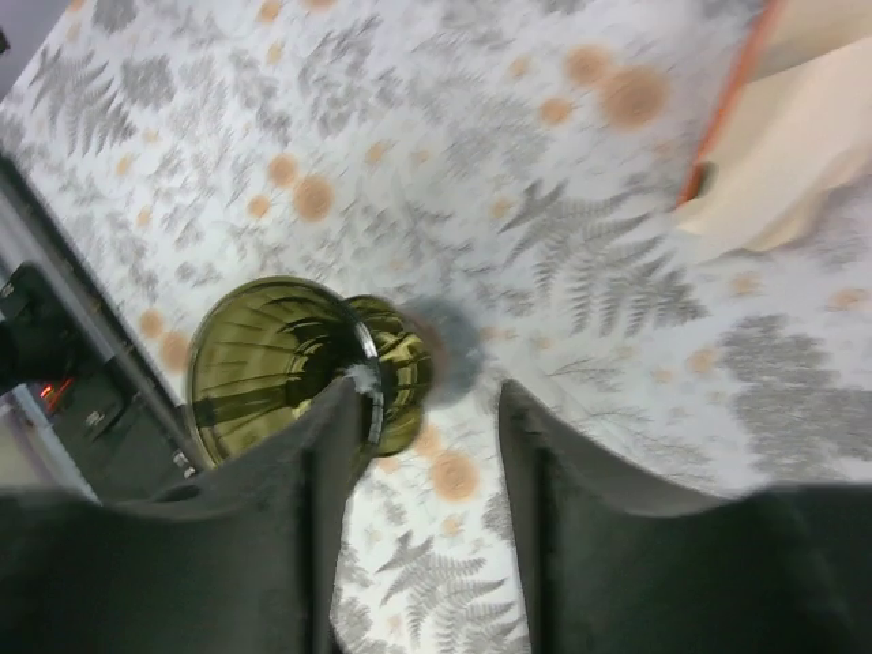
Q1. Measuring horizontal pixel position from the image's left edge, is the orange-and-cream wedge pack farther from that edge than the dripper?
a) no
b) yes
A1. b

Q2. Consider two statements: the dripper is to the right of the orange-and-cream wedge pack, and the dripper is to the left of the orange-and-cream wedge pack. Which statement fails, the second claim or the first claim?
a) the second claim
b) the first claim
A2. b

